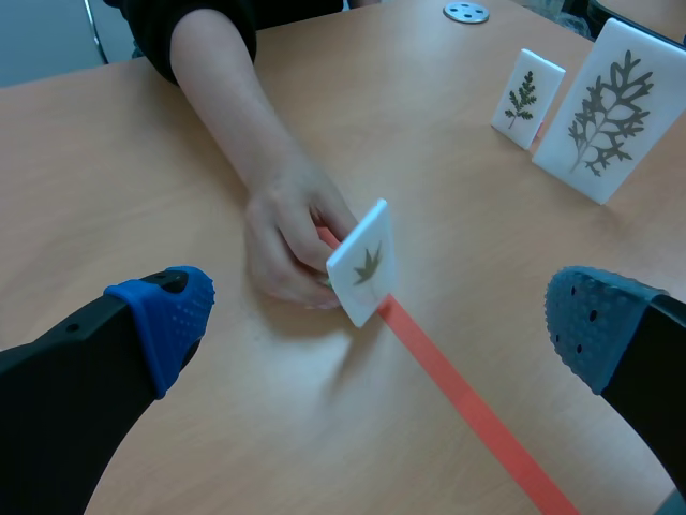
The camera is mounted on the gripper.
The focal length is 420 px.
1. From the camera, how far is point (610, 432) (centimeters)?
28.7 centimetres
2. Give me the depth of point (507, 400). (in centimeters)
29.6 centimetres
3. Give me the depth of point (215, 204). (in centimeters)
38.8 centimetres
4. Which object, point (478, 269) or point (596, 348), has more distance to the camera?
point (478, 269)
